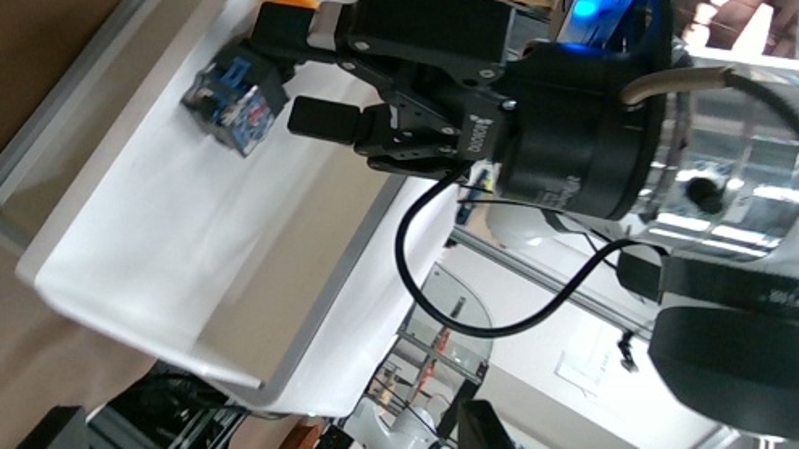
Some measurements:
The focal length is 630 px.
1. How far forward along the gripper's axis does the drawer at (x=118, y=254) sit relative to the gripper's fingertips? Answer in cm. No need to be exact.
16
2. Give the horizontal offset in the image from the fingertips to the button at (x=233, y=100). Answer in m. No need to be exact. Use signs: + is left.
0.03
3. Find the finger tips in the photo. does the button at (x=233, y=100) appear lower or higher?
Higher
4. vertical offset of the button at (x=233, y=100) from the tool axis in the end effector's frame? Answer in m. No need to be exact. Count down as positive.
-0.09
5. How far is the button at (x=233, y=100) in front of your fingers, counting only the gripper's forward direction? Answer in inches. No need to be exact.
6
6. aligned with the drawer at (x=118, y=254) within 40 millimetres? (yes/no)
No
